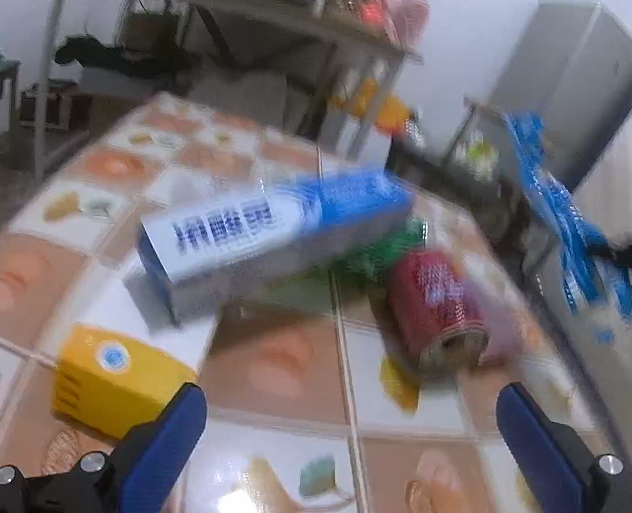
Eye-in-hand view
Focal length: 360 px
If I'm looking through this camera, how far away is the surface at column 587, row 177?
About 156.7 centimeters.
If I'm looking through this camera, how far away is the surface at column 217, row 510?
About 14.1 centimeters.
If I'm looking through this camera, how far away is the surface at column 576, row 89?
About 142.4 centimeters.
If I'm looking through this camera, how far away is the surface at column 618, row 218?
About 130.6 centimeters.
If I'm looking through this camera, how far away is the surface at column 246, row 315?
About 25.9 centimeters.
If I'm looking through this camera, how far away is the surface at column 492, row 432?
About 23.9 centimeters.
